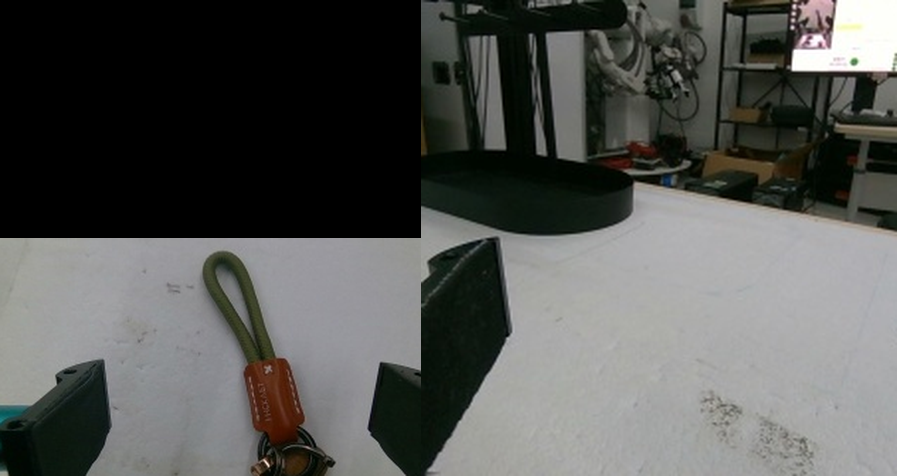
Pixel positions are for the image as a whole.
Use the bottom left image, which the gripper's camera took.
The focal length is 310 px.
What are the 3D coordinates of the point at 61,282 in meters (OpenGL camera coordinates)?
(-0.089, 0.045, -0.184)

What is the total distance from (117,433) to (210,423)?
0.049m

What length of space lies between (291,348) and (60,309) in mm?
134

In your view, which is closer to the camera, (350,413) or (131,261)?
(350,413)

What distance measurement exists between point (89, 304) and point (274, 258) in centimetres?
10.9

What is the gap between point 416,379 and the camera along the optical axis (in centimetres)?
8.3

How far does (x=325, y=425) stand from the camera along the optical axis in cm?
15.0

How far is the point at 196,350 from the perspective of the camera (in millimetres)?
166

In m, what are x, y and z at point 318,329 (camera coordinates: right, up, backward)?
(0.057, 0.015, -0.163)

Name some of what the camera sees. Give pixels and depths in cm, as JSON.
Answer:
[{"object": "keychain", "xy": [272, 403], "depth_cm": 14.3}]

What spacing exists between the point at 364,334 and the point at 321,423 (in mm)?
52

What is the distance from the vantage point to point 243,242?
7.07 inches

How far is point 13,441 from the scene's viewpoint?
2.42 inches

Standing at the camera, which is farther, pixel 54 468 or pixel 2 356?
pixel 2 356

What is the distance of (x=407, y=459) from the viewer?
0.275 ft

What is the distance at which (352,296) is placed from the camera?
16.6 centimetres

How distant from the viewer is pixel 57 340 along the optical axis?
174 mm
